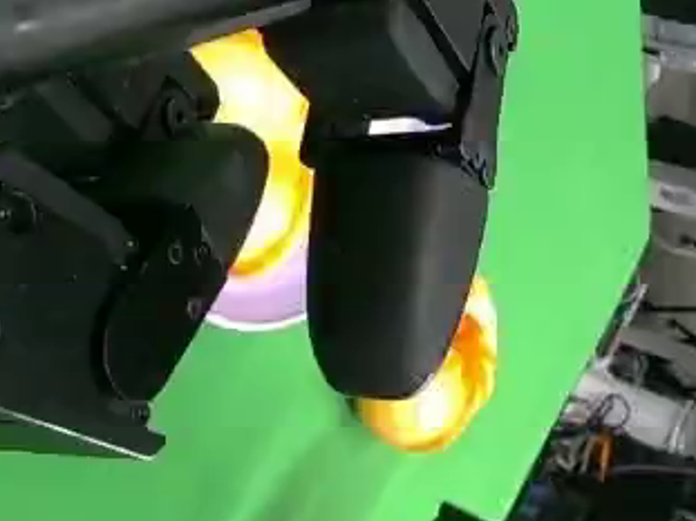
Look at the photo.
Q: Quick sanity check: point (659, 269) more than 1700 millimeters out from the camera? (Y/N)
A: Y
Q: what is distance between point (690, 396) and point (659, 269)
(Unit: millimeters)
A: 472 millimeters
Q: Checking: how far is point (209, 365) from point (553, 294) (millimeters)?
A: 370 millimeters
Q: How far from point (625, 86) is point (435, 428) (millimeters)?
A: 348 millimeters
